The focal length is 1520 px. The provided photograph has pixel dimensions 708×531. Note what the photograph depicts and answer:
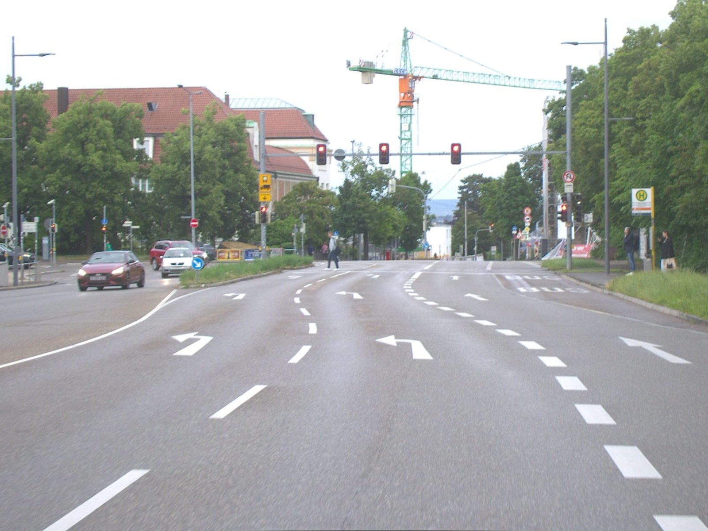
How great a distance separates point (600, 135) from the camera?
7496cm

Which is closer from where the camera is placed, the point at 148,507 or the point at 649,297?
the point at 148,507

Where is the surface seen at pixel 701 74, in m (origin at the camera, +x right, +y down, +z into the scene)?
(14.38, -7.85, 62.55)

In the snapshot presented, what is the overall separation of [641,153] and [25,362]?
4804 cm

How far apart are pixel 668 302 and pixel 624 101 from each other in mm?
38911

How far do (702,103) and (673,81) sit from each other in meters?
14.3

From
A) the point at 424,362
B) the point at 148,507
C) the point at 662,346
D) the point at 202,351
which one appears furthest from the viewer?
the point at 662,346

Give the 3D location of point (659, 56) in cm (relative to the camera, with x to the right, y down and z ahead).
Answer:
(1499, -1016, 7419)

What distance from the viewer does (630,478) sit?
10307mm

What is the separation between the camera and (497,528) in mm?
8343

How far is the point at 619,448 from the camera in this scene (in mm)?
11714

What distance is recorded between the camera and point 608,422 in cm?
1346

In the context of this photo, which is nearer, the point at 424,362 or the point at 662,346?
the point at 424,362

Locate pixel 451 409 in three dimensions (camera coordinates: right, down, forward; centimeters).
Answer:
(93, 136, 1449)

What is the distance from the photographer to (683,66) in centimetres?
6358

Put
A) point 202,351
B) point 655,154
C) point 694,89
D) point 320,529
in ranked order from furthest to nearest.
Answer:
point 655,154, point 694,89, point 202,351, point 320,529

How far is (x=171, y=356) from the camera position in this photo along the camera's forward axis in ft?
65.3

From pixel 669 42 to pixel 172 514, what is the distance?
2784 inches

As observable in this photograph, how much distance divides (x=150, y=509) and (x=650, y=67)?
6812cm

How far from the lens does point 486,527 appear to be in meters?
8.39

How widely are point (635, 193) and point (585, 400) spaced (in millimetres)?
56384

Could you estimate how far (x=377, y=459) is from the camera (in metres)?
11.0
